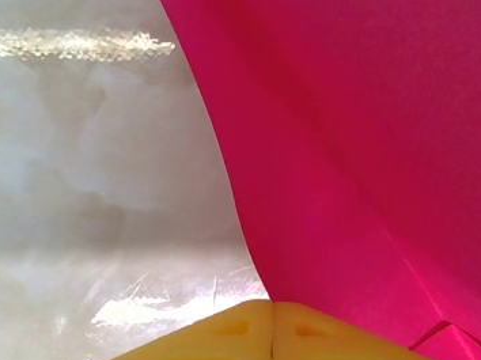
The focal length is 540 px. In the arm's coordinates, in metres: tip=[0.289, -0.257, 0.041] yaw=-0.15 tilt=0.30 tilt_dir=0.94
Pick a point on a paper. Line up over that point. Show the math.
Paper: at (434, 74)
Spot straight below the gripper: (257, 263)
Error right in the image ≈ 0.033 m
Error up in the image ≈ 0.043 m
Image right, in the arm's axes = (cos(yaw), sin(yaw)) = (cos(-0.15), sin(-0.15)) = (0.989, -0.149)
Image up, in the arm's axes = (-sin(yaw), cos(yaw)) = (0.149, 0.989)
Move = error right × image right + error up × image up = 0.033 × (0.989, -0.149) + 0.043 × (0.149, 0.989) = (0.039, 0.038) m
Target = tip + move = (0.289, -0.257) + (0.039, 0.038) = (0.328, -0.219) m
Length of the move = √(0.039² + 0.038²) = 0.054 m
Lined up to begin with (within 0.02 m)? 0.054 ≥ 0.02, so no
